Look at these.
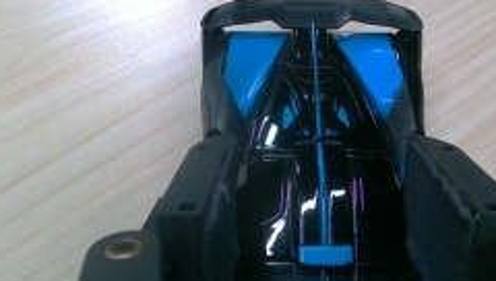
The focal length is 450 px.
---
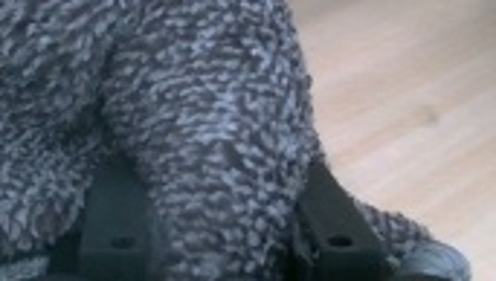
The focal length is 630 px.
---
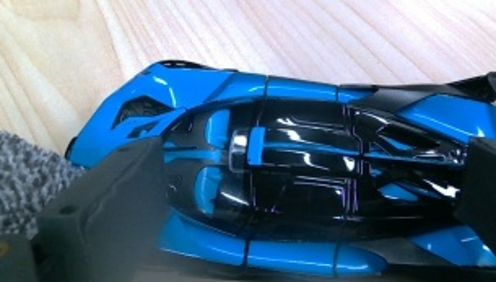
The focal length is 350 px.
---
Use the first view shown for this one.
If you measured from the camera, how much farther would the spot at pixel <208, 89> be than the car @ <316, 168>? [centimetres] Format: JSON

{"answer_cm": 3.0}

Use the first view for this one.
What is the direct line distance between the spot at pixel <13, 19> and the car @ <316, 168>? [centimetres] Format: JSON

{"answer_cm": 16.0}

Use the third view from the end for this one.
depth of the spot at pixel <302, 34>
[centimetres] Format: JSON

{"answer_cm": 12.7}

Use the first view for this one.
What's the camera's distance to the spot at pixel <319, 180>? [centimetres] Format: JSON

{"answer_cm": 8.9}

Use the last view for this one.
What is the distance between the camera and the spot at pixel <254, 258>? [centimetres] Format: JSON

{"answer_cm": 9.4}

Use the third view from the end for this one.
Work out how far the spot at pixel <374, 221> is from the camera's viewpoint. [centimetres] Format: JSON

{"answer_cm": 8.7}

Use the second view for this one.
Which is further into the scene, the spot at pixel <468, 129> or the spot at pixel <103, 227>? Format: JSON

{"answer": "spot at pixel <468, 129>"}

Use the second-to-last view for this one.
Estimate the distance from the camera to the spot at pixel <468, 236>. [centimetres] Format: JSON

{"answer_cm": 15.4}

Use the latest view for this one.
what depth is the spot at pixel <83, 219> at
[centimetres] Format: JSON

{"answer_cm": 5.9}

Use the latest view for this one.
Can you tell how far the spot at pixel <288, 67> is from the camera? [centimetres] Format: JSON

{"answer_cm": 15.2}

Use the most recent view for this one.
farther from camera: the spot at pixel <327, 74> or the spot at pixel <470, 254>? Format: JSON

{"answer": "spot at pixel <327, 74>"}

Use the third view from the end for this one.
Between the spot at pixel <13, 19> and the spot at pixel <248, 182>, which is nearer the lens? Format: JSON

{"answer": "spot at pixel <248, 182>"}

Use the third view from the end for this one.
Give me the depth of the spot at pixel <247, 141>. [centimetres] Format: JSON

{"answer_cm": 10.2}

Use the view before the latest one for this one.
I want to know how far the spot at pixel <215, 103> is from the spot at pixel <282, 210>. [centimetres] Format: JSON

{"answer_cm": 1.7}

